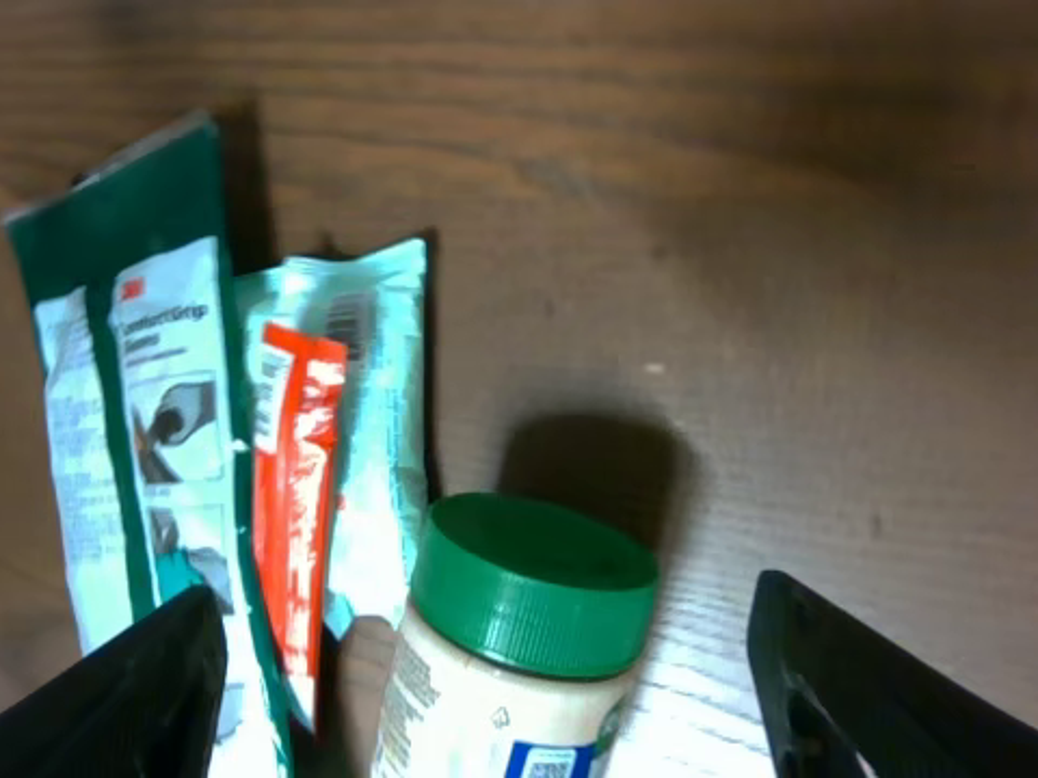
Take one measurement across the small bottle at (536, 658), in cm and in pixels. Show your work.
Real span ≈ 6.1 cm
Edge pixels: (400, 626), (632, 681)
Span in the image = √((632 − 400)² + (681 − 626)²) = 238 px
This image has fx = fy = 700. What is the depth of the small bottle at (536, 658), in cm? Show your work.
Distance from the camera = focal length × real span ÷ span in the image = 700 × 6.1 ÷ 238 = 17.9 cm
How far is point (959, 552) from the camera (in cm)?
18.4
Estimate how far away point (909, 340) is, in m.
0.19
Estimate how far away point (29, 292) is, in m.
0.32
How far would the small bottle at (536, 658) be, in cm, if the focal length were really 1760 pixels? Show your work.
Distance from the camera = focal length × real span ÷ span in the image = 1760 × 6.1 ÷ 238 = 45.1 cm
